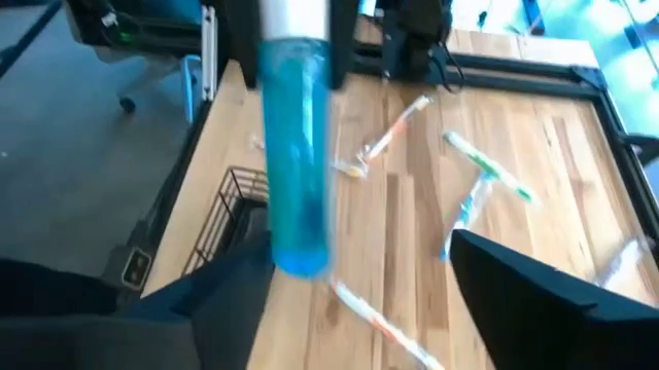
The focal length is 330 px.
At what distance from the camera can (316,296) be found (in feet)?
1.46

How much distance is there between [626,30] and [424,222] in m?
2.78

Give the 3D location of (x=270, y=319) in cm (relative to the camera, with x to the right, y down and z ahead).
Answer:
(-8.5, 17.3, 42.7)

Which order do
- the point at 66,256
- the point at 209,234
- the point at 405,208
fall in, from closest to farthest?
the point at 209,234, the point at 405,208, the point at 66,256

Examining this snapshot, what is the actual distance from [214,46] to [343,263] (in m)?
0.44

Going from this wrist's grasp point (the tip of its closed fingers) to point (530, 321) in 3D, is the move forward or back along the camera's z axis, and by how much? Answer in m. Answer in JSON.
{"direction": "back", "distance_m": 0.039}

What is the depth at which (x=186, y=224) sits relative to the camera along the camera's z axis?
482 millimetres

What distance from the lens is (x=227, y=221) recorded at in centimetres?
48.5

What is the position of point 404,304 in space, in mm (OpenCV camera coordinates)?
(91, 161, 445)

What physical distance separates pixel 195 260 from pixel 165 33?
0.48m

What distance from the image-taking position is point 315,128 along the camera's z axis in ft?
0.33

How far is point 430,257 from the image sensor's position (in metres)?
0.48

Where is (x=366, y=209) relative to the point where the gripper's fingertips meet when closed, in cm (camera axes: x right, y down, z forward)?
(3.5, 1.9, 40.2)

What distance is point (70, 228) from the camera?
4.379 ft

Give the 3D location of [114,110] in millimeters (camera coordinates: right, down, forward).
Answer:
(-1101, -368, 1636)

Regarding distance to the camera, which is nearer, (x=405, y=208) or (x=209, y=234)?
(x=209, y=234)

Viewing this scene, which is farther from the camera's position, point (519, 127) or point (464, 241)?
point (519, 127)

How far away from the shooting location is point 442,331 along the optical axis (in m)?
0.43

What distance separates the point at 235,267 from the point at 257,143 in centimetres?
50.3

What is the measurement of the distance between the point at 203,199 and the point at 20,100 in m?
1.84

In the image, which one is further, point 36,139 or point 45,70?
point 45,70

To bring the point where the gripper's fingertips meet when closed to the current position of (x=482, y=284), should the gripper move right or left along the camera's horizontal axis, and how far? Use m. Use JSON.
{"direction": "right", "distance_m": 0.028}

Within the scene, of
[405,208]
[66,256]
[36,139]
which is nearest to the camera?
[405,208]

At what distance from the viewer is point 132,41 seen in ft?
2.12

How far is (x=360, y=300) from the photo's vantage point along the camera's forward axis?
17.29 inches

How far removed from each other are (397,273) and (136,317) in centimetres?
43.9

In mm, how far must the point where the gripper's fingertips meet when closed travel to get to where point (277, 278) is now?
371
